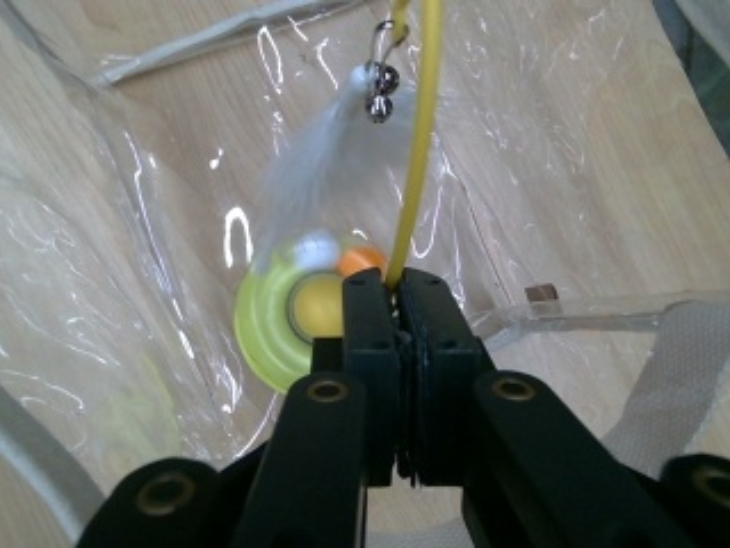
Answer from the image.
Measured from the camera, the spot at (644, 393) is 6 inches away.
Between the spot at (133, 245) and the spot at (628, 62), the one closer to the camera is the spot at (133, 245).
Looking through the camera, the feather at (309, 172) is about 12 inches away.
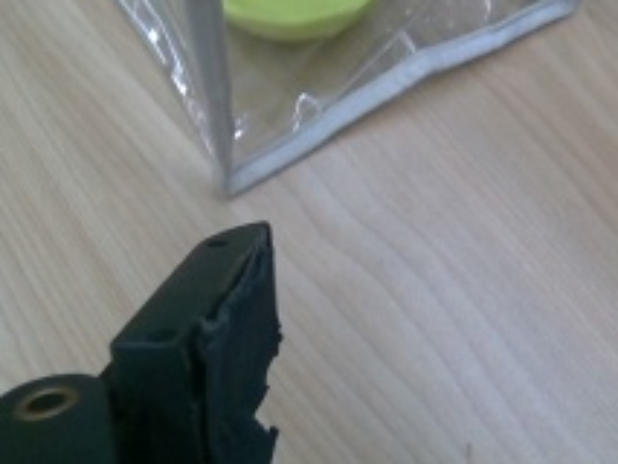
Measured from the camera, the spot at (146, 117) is 10 inches away.
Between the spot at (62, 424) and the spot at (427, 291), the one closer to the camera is the spot at (62, 424).
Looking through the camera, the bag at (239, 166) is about 10 inches away.
